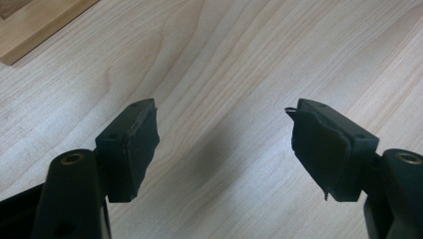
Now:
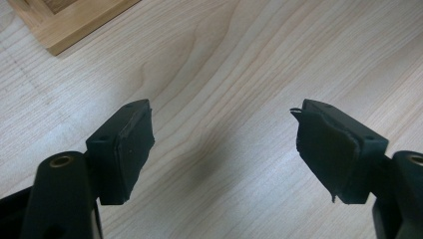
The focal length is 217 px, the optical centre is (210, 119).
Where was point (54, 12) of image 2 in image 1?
[3, 17]
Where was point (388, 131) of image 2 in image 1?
[369, 123]
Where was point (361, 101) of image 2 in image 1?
[341, 93]
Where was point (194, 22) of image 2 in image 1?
[160, 19]
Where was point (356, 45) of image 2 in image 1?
[334, 34]
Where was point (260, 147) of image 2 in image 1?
[237, 149]
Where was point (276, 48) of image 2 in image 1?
[250, 42]
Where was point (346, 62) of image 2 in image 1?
[324, 52]
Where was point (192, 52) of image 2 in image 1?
[159, 52]
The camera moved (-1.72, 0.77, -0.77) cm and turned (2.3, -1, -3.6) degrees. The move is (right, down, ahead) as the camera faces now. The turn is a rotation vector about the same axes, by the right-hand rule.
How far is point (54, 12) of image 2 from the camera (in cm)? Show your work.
Match in image 1: (3, 17)
Lens distortion: small
With the camera's turn undone = (3, 17) rotated by (-2.3, 1, 3.6) degrees = (20, 17)
Shift in x = 20 - 54 = -34 px
Pixels from centre = 20 - 210 = -190 px
Depth = (focal length * move right - pixels from centre * move ahead) / shift = (217 * (-1.72) - (-190) * (-0.77)) / (-34) = (-373.24 - 146.3) / (-34) = -519.54 / (-34) = 15.3 cm
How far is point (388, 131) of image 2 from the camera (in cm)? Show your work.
Match in image 1: (369, 123)
Lens distortion: small
With the camera's turn undone = (369, 123) rotated by (-2.3, 1, 3.6) degrees = (374, 142)
Shift in x = 374 - 388 = -14 px
Pixels from centre = 374 - 210 = 164 px
Depth = (focal length * move right - pixels from centre * move ahead) / shift = (217 * (-1.72) - 164 * (-0.77)) / (-14) = (-373.24 - (-126.28)) / (-14) = -246.96 / (-14) = 17.6 cm
